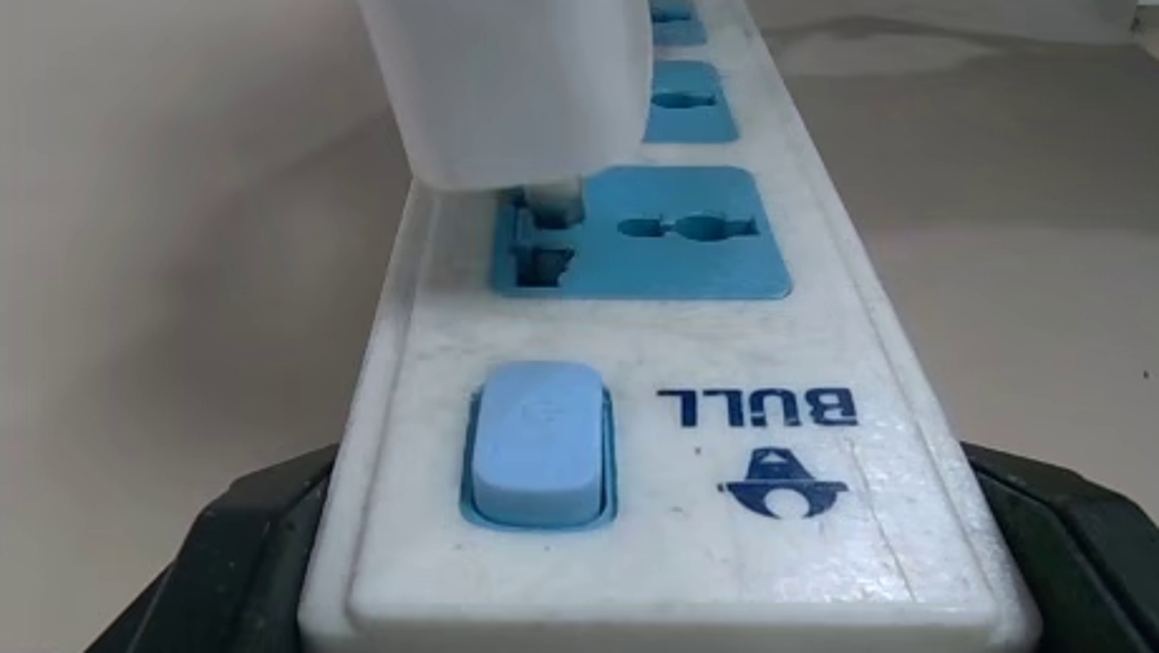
| required jaw opening for the blue switch at x=537, y=450 | 11mm. |
| the blue switch at x=537, y=450 distance from lens | 83mm. |
